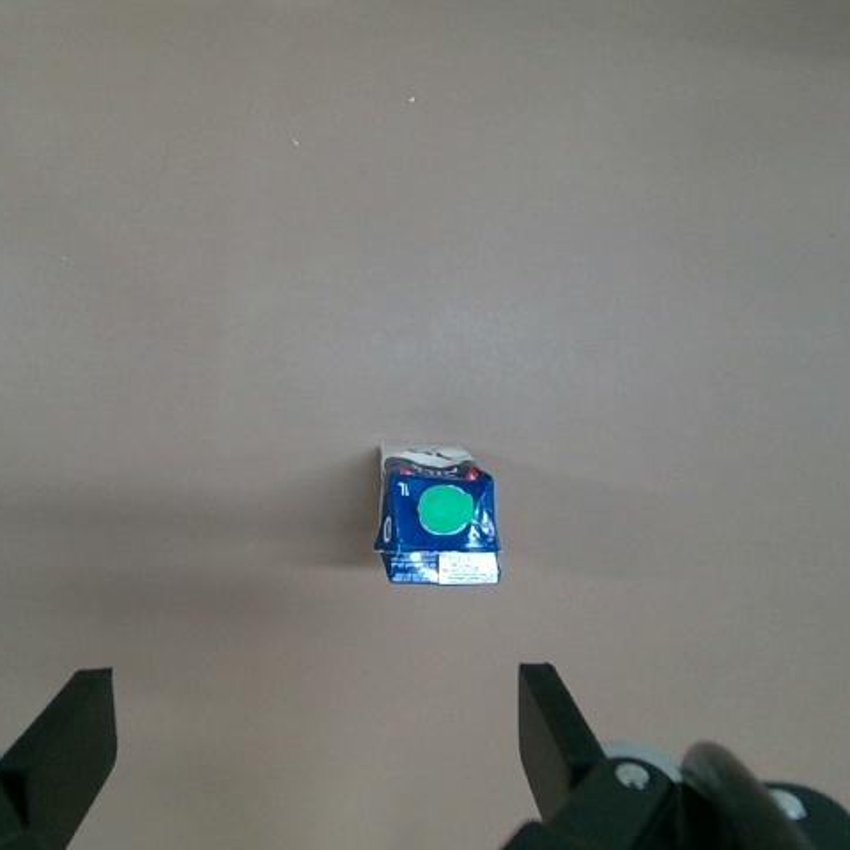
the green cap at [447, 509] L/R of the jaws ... right
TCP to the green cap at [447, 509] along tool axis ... 27.3 cm
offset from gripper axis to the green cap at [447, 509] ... 6.8 cm to the right / 2.4 cm down
